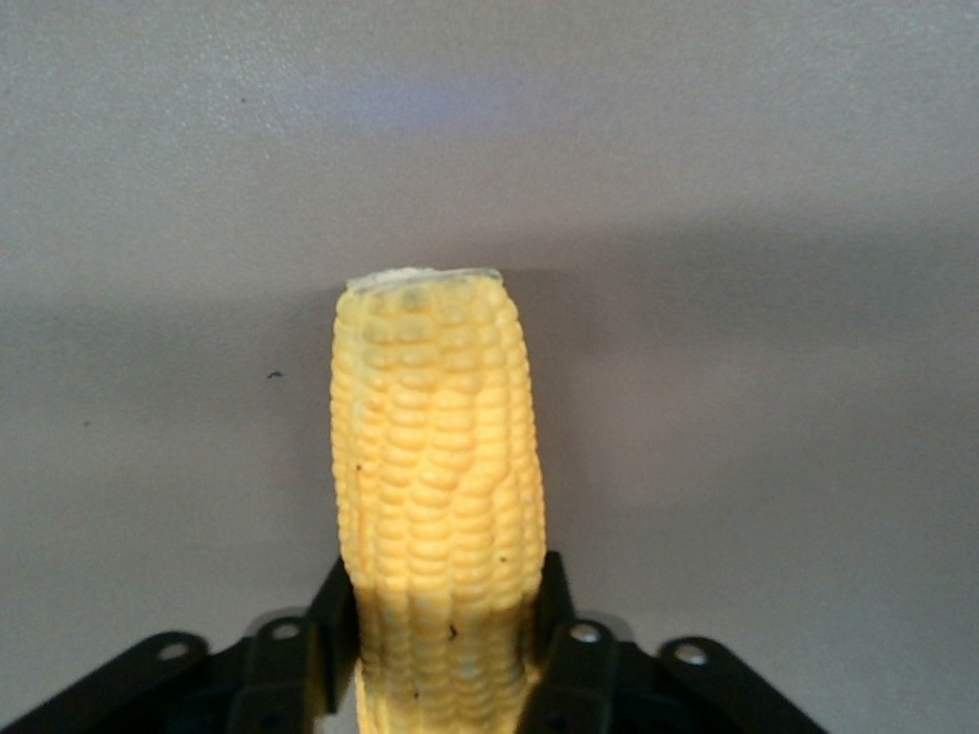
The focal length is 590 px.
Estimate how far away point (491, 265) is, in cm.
14.9
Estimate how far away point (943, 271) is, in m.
0.150
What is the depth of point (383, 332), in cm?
11.4
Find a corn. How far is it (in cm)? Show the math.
Position in the image: (436, 470)
Edge pixels: (339, 512), (541, 493)
Size in pixels = sqrt((541 - 339)**2 + (512 - 493)**2) = 203 px
True size ~ 4.4 cm
Distance = focal length * true size / size in pixels = 590 * 4.4 / 203 = 12.8 cm
